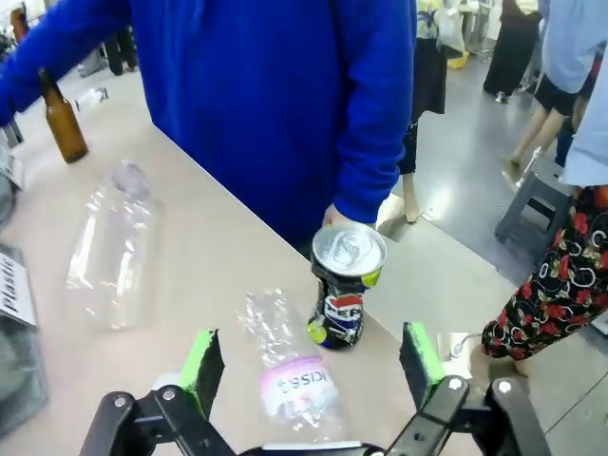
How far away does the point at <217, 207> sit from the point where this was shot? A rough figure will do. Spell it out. Forty-three centimetres.
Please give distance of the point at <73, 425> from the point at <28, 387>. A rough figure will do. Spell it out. Six centimetres.
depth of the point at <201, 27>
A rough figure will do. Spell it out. Thirty-nine centimetres.
